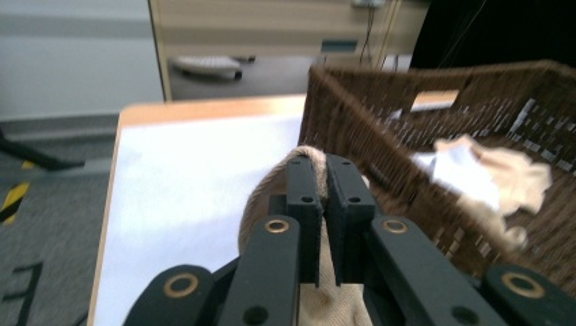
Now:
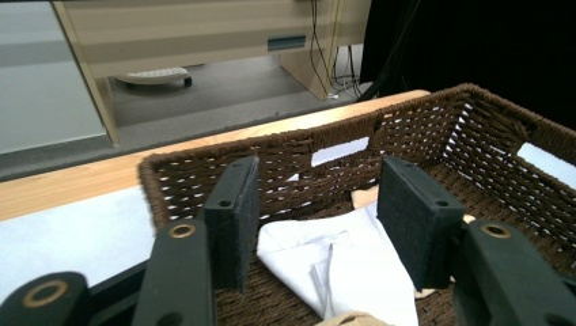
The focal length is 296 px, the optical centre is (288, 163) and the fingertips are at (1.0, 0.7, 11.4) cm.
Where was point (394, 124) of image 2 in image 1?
[481, 84]
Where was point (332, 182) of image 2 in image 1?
[423, 126]
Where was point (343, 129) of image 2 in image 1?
[442, 80]
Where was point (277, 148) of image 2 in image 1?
[394, 81]
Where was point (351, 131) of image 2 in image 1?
[448, 82]
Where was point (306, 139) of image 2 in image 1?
[415, 81]
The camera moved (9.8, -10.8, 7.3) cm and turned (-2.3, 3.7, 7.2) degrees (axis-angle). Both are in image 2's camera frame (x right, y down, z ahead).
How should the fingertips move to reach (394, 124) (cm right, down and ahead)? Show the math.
Same point in image 1: (481, 84)
Lens distortion: small
Corrected for the turn = (481, 84) rotated by (2.3, -3.7, -7.2) degrees = (445, 52)
Disparity in y = 52 - 124 = -72 px
Pixels from centre = 52 - 163 = -111 px
Depth = (focal length * move down - pixels from centre * move ahead) / disparity = (296 * (-10.8) - (-111) * 7.3) / (-72) = (-3196.8 - (-810.3)) / (-72) = -2386.5 / (-72) = 33.1 cm
Right of the camera = (x - centre x) * depth / focal length = (394 - 288) * 33.1 / 296 = 11.9 cm
Down from the camera = (y - centre y) * depth / focal length = (124 - 163) * 33.1 / 296 = -4.4 cm
Offset = (right, down, depth) - fingertips = (11.9, -4.4, 33.1) - (1.0, 0.7, 11.4) = (10.9, -5.1, 21.7) cm
Would the fingertips close on that exact spot? no
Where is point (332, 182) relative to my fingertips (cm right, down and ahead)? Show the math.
Same point in image 1: (423, 126)
Lens distortion: small
Corrected for the turn = (423, 126) rotated by (2.3, -3.7, -7.2) degrees = (395, 100)
Disparity in y = 100 - 182 = -82 px
Pixels from centre = 100 - 163 = -63 px
Depth = (focal length * move down - pixels from centre * move ahead) / disparity = (296 * (-10.8) - (-63) * 7.3) / (-82) = (-3196.8 - (-459.9)) / (-82) = -2736.9 / (-82) = 33.4 cm
Right of the camera = (x - centre x) * depth / focal length = (332 - 288) * 33.4 / 296 = 5.0 cm
Down from the camera = (y - centre y) * depth / focal length = (182 - 163) * 33.4 / 296 = 2.1 cm
Offset = (right, down, depth) - fingertips = (5.0, 2.1, 33.4) - (1.0, 0.7, 11.4) = (4.0, 1.4, 22.0) cm
Would the fingertips close on that exact spot? no
